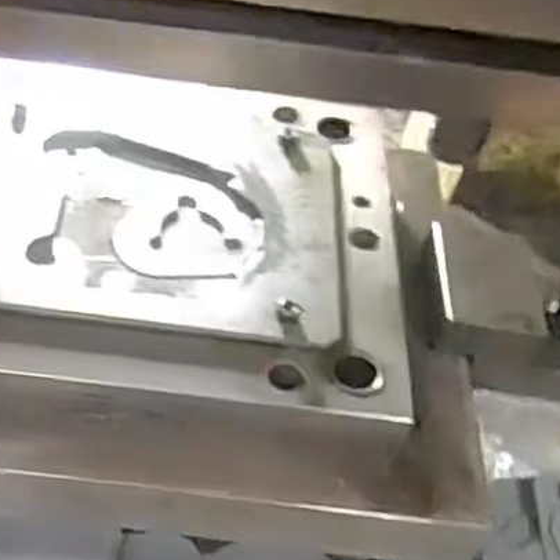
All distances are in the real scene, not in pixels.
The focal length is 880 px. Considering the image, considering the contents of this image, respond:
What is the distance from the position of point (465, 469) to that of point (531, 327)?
0.354ft

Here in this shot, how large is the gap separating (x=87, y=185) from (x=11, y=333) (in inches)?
5.29

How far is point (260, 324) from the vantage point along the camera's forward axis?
1.659 ft

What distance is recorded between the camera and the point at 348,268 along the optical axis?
55.9 cm

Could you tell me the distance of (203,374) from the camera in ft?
1.59

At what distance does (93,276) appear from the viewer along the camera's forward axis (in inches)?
19.99

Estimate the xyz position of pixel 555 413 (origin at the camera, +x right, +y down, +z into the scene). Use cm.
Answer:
(18.3, 9.2, 61.8)

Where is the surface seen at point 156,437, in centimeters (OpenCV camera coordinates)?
(-6.9, 8.8, 48.6)

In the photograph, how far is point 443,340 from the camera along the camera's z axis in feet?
1.91

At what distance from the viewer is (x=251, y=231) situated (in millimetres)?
560

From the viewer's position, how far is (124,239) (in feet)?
1.78

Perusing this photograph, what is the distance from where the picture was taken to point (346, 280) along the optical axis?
551 millimetres

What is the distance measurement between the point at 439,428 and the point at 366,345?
78mm

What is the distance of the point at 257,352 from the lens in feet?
1.62

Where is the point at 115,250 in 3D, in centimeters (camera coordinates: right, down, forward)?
(-9.9, -1.8, 53.2)

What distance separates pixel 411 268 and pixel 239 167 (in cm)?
13.9
